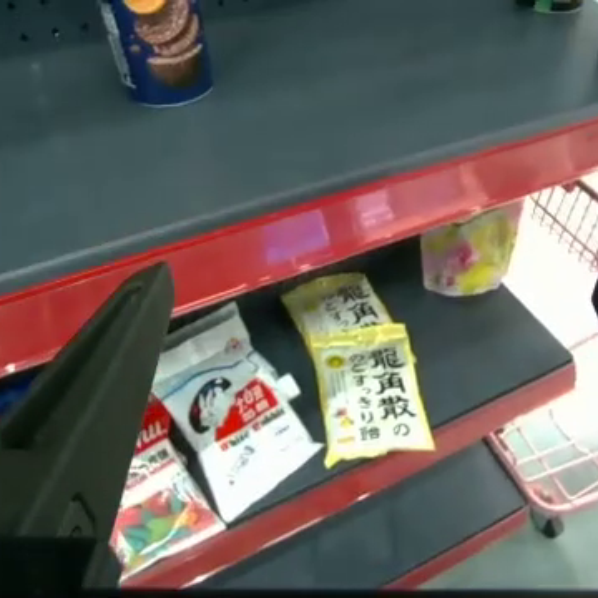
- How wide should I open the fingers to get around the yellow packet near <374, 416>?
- 12.6 centimetres
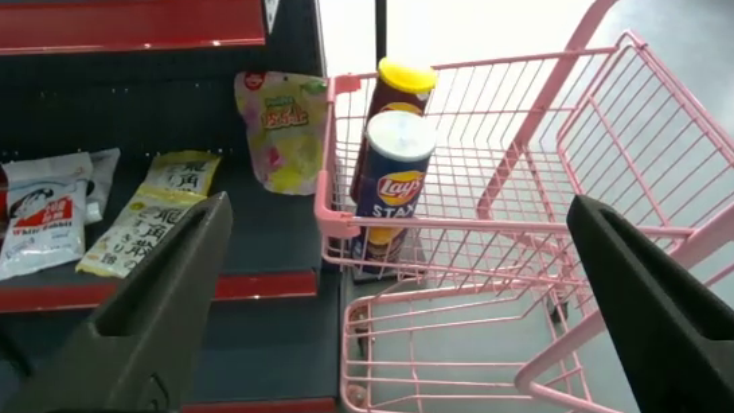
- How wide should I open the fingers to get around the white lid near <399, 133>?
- 6.7 centimetres
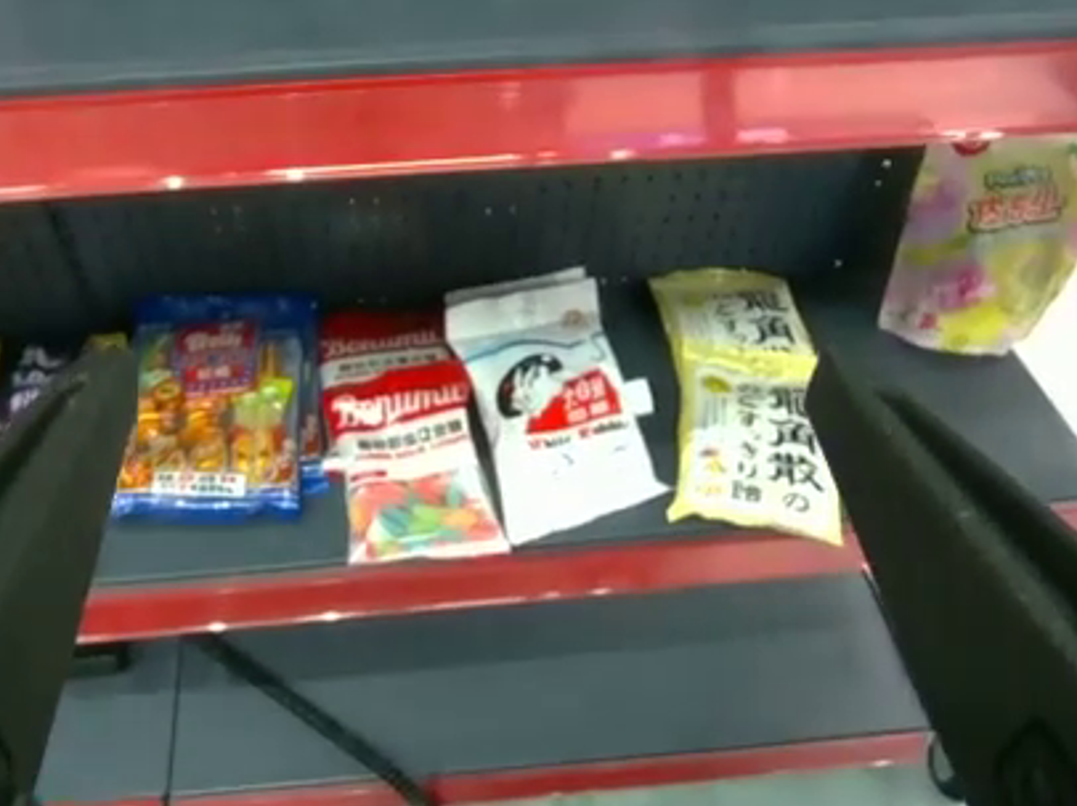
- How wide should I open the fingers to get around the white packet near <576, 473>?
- 12.0 centimetres
